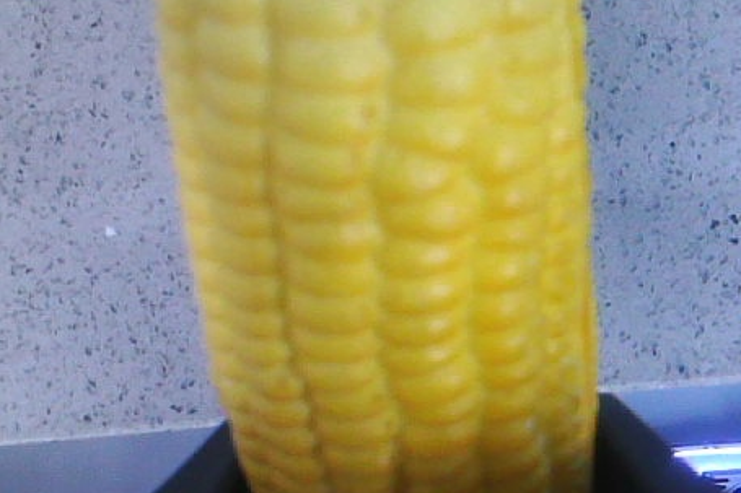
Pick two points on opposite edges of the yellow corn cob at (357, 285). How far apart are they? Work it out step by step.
Real size ~ 4.3 cm
Endpoints: (199, 292), (590, 275)
Size in the image = sqrt((590 - 199)**2 + (292 - 275)**2) = 391 px
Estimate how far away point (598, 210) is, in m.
0.247
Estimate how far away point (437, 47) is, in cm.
7.2
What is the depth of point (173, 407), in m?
0.254
